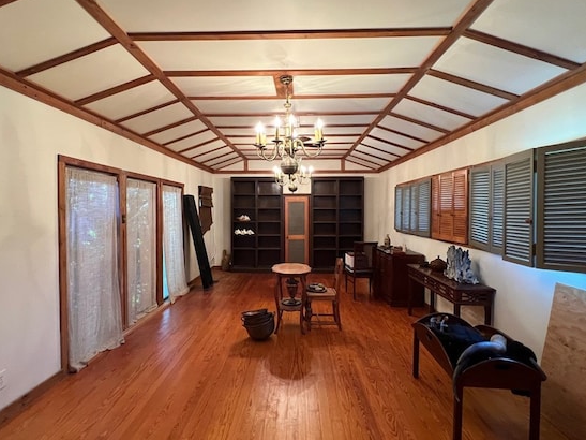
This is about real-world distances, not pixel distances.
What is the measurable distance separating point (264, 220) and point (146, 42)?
5.65m

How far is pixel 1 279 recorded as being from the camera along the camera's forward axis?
2.13m

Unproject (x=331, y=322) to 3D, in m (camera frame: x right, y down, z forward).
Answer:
(0.50, 1.35, 4.12)

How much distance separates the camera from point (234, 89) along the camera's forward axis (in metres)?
3.09

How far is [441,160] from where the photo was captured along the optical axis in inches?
172

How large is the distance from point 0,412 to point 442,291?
13.0ft

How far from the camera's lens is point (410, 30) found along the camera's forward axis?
6.79 ft

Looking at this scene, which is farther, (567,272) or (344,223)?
(344,223)

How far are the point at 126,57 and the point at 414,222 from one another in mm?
4505

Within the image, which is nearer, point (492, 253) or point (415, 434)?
point (415, 434)

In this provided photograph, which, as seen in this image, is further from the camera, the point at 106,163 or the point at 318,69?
the point at 106,163

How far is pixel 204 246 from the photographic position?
6.17m

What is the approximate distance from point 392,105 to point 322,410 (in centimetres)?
315

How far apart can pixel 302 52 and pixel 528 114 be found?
203cm

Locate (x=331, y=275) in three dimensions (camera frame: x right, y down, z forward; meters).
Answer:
(0.88, 1.27, 7.20)

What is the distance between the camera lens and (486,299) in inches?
125

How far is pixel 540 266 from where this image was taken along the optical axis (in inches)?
88.7

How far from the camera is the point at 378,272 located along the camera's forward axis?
17.9 ft

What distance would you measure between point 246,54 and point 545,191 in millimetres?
2387

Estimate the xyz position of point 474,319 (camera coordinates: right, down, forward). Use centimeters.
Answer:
(205, 112, 359)

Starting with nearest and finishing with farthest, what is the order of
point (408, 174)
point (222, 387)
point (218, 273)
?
point (222, 387)
point (408, 174)
point (218, 273)

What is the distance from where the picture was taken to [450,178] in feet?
13.1

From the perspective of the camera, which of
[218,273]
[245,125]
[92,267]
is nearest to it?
[92,267]
